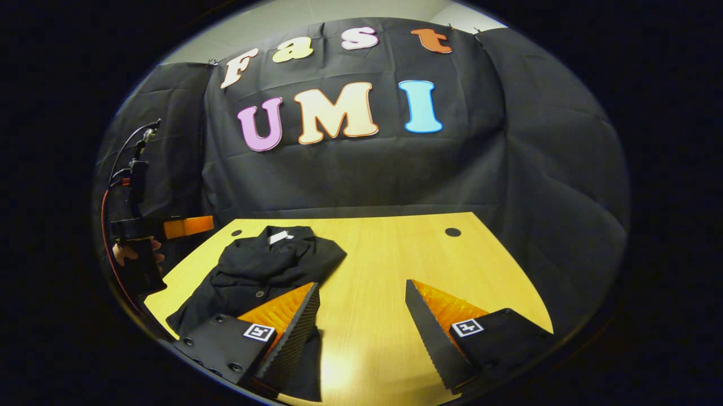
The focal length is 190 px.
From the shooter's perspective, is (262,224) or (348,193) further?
(348,193)

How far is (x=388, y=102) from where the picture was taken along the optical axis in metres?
0.630

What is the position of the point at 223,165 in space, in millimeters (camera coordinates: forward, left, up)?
(852, 799, 370)

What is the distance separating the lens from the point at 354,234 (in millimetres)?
594

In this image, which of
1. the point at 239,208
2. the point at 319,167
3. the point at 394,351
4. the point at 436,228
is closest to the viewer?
the point at 394,351

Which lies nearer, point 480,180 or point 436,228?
point 436,228

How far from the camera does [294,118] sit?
706 mm

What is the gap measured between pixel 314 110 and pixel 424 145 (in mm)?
516

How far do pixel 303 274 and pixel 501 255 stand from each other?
1.712 feet

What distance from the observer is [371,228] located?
0.616 meters

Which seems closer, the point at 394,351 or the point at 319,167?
the point at 394,351

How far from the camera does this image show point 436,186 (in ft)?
2.613

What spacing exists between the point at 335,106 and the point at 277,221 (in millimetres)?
620

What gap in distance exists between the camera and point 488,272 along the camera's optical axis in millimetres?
358

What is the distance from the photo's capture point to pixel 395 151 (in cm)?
73.7

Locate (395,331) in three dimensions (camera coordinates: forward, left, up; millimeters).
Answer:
(264, -65, -219)

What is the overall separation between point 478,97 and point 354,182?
30.88 inches

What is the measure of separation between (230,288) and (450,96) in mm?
1095

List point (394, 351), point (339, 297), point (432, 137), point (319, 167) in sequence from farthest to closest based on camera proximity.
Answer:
point (319, 167), point (432, 137), point (339, 297), point (394, 351)

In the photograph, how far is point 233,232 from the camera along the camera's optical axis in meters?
0.656

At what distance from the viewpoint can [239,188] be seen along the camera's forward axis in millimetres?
913

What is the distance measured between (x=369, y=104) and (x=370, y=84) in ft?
0.388

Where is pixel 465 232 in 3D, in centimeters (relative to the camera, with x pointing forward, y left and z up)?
(53.1, -34.9, -4.5)
